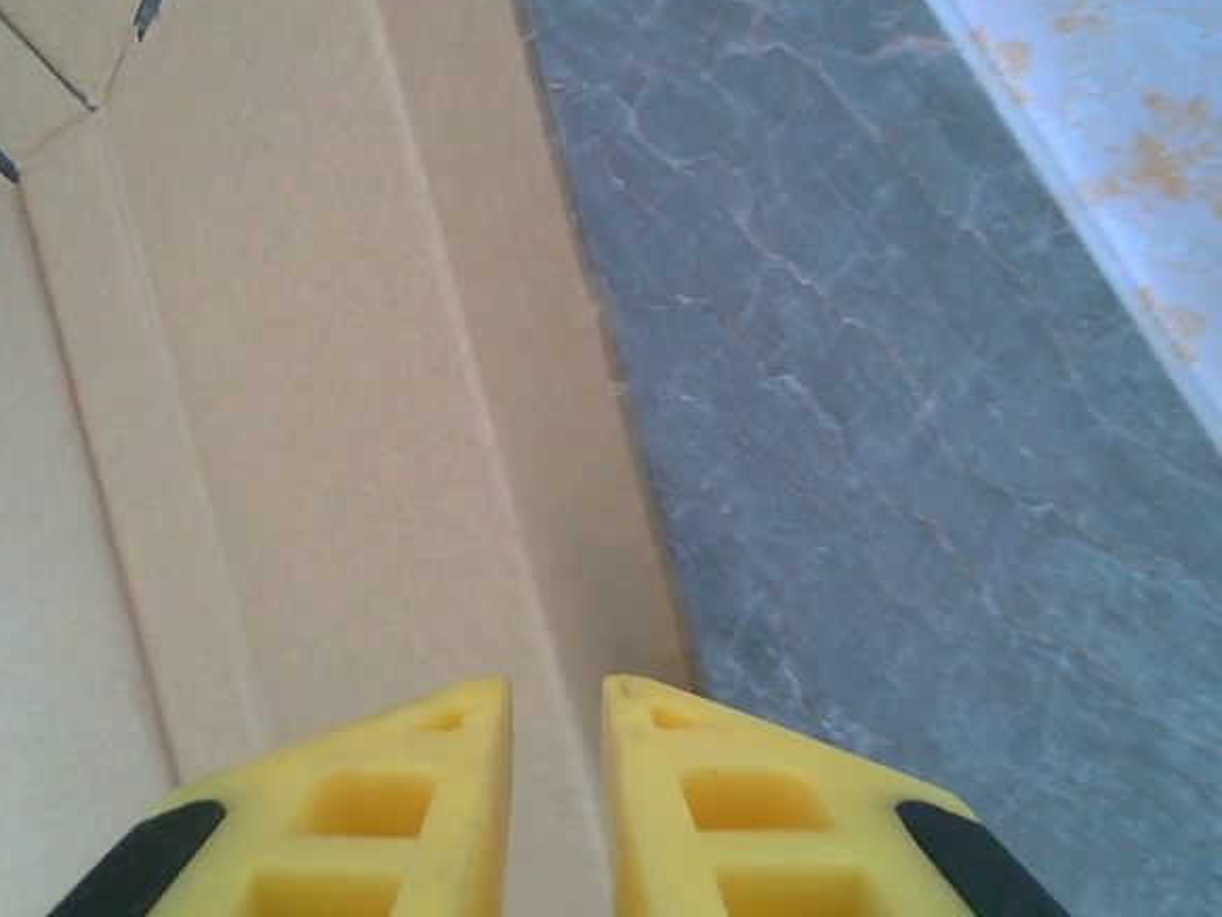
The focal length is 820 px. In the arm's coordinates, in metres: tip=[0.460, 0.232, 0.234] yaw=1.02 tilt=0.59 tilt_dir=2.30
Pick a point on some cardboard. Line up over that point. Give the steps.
Cardboard: at (196, 202)
Going straight down, the gripper lands at: (450, 563)
Offset right in the image ~ -0.078 m
Offset up in the image ~ 0.107 m
Image right, in the arm's axes = (cos(yaw), sin(yaw)) = (cos(1.02), sin(1.02)) = (0.523, 0.852)
Image up, in the arm's axes = (-sin(yaw), cos(yaw)) = (-0.852, 0.523)
Move = offset right * image right + offset up * image up = -0.078 * (0.523, 0.852) + 0.107 * (-0.852, 0.523) = (-0.132, -0.010) m
Target = tip + move = (0.460, 0.232) + (-0.132, -0.010) = (0.328, 0.222) m
Distance to move = sqrt((-0.132)**2 + (-0.010)**2) = 0.132 m
Lined up before moving (within 0.02 m)? 0.132 >= 0.02, so no
